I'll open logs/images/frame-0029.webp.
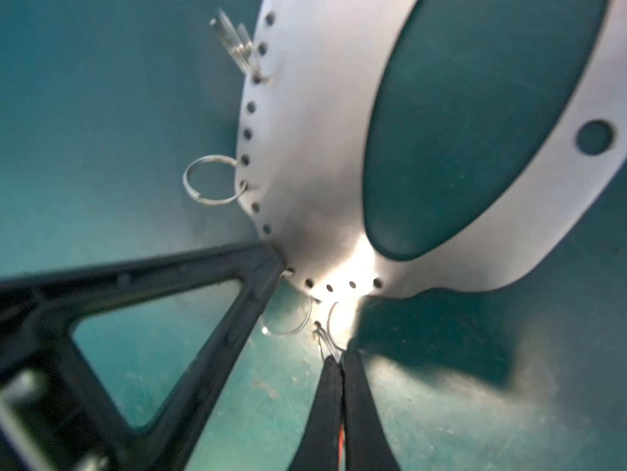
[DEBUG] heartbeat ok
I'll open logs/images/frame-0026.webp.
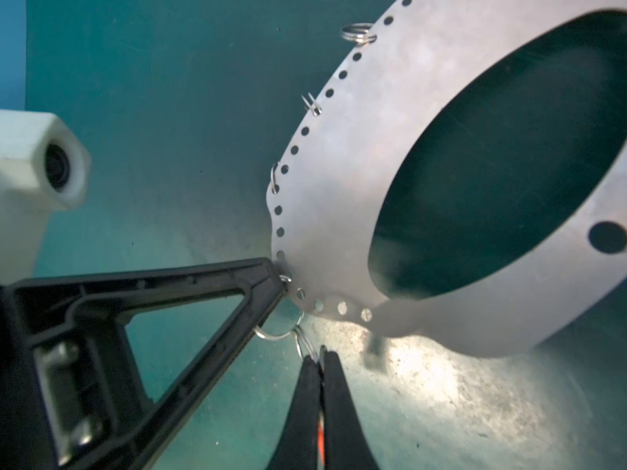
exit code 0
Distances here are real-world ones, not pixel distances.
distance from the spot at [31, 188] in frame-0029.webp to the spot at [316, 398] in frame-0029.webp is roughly 22.6 centimeters
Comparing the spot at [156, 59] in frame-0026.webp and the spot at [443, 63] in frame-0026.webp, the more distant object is the spot at [156, 59] in frame-0026.webp.
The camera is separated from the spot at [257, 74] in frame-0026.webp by 16.2 centimeters.
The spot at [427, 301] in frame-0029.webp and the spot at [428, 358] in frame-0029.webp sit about 2.1 centimeters from each other.
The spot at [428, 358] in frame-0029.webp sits 9.8 centimeters from the camera.
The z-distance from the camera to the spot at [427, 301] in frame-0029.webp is 9.4 centimeters.
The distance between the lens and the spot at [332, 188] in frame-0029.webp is 9.7 centimeters.
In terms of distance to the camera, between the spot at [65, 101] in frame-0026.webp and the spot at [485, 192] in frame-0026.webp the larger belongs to the spot at [65, 101] in frame-0026.webp.
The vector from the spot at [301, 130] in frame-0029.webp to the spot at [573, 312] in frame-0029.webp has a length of 10.5 centimeters.
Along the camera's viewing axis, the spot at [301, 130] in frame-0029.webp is 9.7 centimeters out.
